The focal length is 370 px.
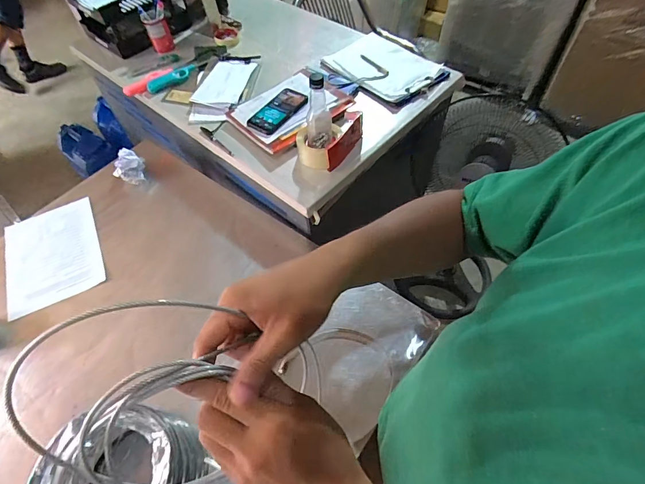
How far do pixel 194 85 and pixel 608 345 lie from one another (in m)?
1.14

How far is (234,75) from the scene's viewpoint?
1.08 metres

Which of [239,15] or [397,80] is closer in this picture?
[397,80]

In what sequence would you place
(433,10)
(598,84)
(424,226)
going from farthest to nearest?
(433,10) → (598,84) → (424,226)

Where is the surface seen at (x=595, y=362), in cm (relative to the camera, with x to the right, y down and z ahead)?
(15.7, 6.9, 21.4)

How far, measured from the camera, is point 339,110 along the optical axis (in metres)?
0.94

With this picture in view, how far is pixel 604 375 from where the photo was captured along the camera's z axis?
20.8cm

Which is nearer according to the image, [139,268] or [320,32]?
[139,268]

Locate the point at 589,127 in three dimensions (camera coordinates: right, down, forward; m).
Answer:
(1.276, -0.547, 1.785)

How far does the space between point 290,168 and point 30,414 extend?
709 mm

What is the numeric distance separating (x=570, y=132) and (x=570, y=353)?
198.2 centimetres

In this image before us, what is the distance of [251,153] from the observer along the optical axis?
90.4cm

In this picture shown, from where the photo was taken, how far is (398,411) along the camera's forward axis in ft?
1.87

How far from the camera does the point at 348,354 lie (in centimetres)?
74.2

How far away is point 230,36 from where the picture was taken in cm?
121.0

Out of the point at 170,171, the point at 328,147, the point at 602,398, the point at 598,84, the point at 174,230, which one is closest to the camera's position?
the point at 602,398

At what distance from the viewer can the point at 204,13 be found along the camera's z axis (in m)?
1.21

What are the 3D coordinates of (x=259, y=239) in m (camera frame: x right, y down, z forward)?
(-0.155, -0.006, 0.922)

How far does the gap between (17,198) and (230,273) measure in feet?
6.82

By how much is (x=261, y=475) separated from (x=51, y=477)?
47.3 centimetres

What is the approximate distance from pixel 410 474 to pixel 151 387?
34.2 centimetres

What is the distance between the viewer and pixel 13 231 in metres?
0.95

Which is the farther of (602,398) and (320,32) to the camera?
(320,32)
